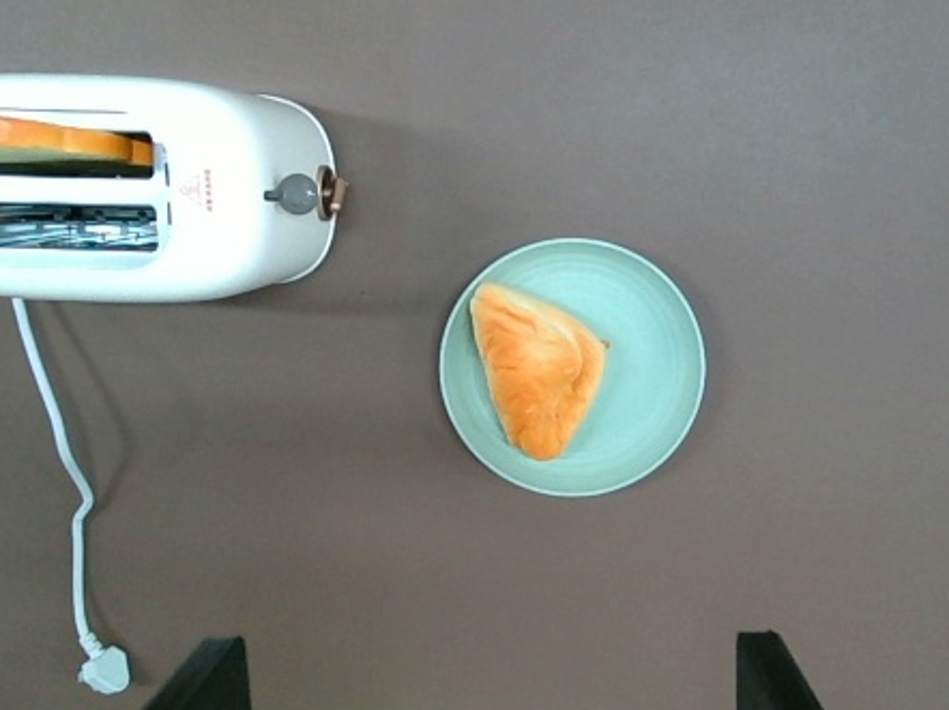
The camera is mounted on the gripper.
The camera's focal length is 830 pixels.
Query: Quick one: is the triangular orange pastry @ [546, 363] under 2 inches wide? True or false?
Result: False
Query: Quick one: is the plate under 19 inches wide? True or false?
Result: True
